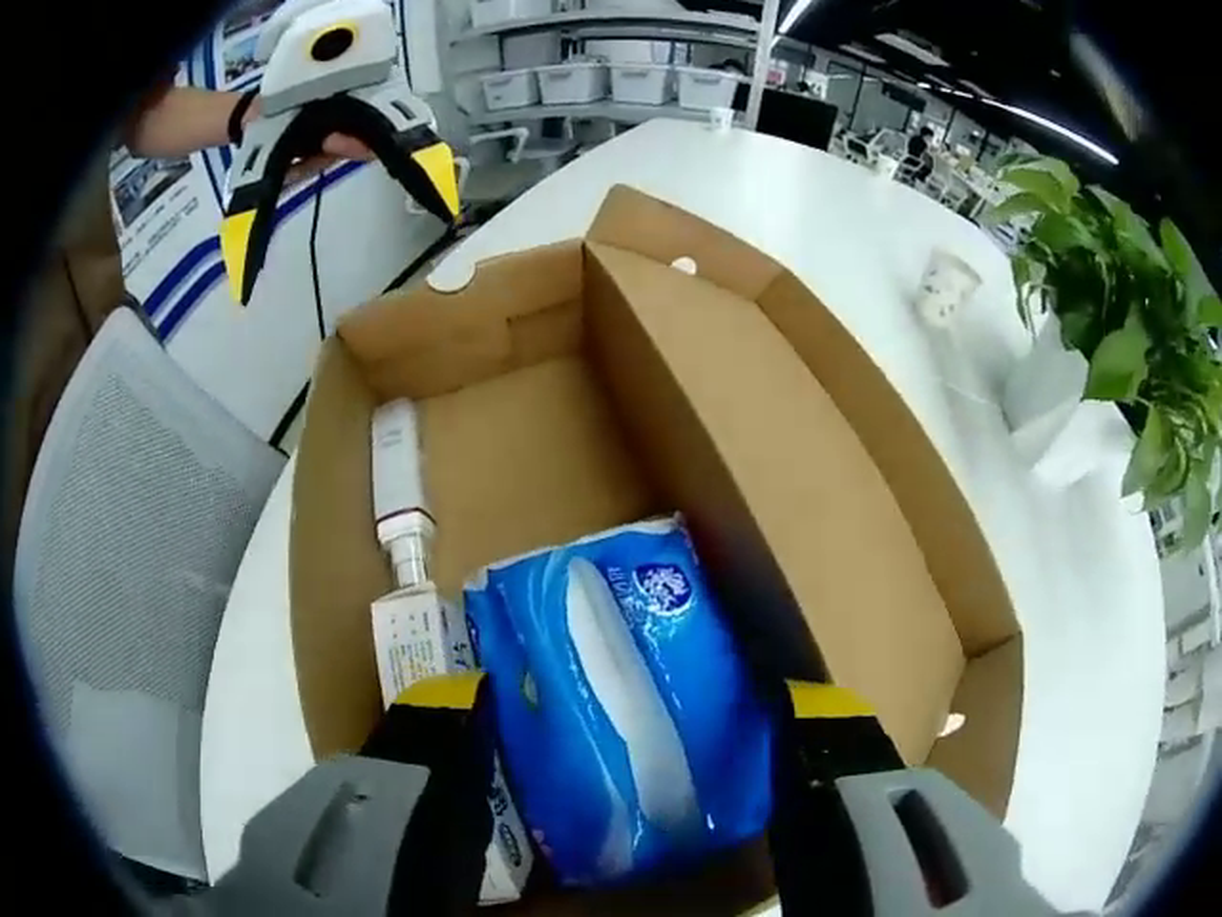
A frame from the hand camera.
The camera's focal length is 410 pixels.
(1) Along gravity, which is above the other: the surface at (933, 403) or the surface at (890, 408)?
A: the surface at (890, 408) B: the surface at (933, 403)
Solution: A
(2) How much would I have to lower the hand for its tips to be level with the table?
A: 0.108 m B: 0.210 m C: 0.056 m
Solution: C
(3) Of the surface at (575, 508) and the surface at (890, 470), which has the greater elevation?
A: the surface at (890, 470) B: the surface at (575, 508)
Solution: A
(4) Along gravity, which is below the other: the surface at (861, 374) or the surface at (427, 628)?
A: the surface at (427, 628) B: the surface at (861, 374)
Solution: B
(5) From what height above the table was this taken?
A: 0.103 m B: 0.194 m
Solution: B
